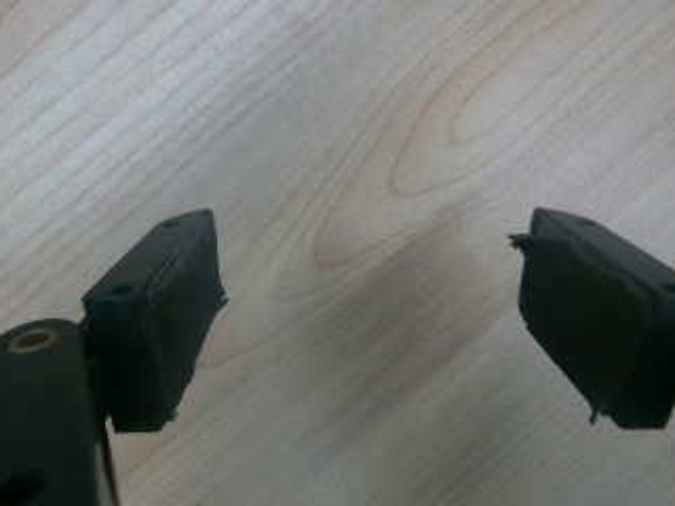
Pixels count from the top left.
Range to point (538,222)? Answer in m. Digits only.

0.099

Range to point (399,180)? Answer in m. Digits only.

0.133

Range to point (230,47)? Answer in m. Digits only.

0.133

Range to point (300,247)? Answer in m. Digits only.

0.135

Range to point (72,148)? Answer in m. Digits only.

0.137

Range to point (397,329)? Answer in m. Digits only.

0.135

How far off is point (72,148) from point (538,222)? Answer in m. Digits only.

0.131

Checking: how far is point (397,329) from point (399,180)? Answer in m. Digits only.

0.044

